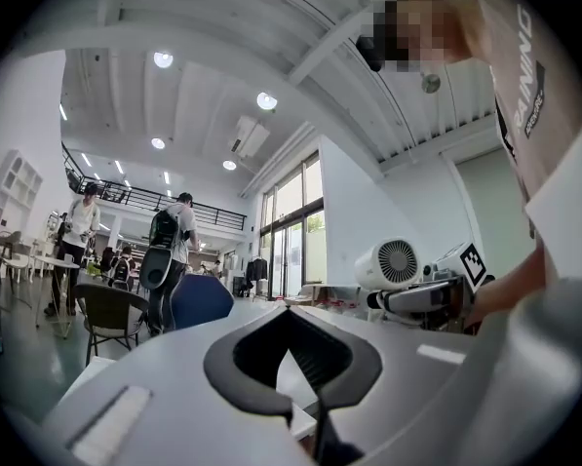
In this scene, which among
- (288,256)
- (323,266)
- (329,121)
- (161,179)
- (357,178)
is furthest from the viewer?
(161,179)

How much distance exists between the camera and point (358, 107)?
132.4 cm

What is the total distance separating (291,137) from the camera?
159.98 inches

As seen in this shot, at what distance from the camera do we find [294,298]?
240.9cm

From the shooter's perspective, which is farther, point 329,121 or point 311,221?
point 311,221

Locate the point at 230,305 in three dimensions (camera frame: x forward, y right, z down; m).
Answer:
(1.008, -0.461, 0.555)

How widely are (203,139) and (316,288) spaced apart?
6.44 metres

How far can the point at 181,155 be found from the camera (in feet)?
16.70

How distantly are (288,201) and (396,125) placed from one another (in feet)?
12.48

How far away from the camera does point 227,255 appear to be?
21.061 feet

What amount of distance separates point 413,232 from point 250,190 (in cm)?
613.1

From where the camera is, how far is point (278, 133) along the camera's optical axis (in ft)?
14.69

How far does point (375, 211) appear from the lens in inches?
88.00

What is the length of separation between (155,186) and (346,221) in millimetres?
7389

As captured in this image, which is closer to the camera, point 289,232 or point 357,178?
point 357,178

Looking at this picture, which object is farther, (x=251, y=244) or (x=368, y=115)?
(x=251, y=244)

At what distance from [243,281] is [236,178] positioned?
4.67m

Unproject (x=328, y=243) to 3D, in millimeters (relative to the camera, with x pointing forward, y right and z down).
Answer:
(2892, 741, 204)

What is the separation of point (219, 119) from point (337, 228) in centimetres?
513.3

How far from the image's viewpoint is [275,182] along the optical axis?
18.760 ft

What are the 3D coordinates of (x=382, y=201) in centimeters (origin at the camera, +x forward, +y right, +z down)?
(215.9, 149.0, -52.1)

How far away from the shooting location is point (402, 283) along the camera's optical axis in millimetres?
149

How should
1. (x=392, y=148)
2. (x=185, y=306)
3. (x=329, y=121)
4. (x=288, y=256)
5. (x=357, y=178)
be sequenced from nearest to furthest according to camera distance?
(x=185, y=306)
(x=329, y=121)
(x=392, y=148)
(x=357, y=178)
(x=288, y=256)
